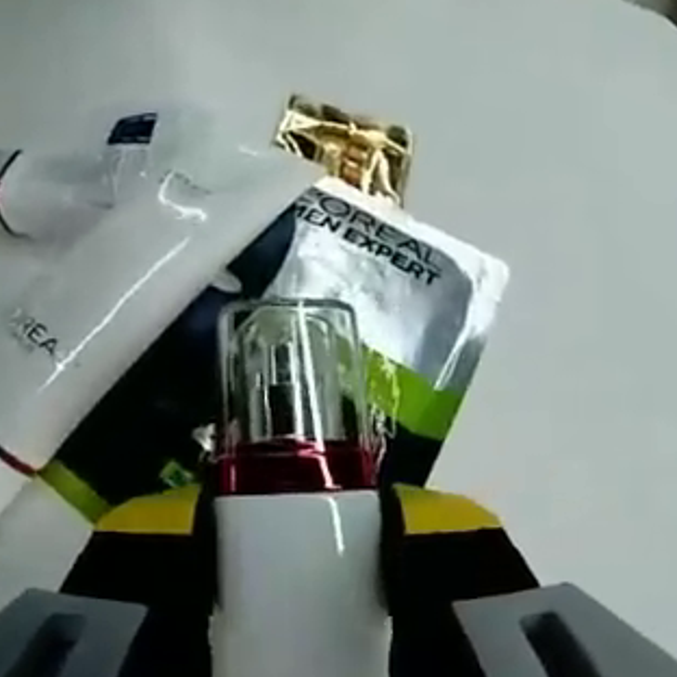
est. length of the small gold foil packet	65 millimeters
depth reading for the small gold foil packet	205 millimeters
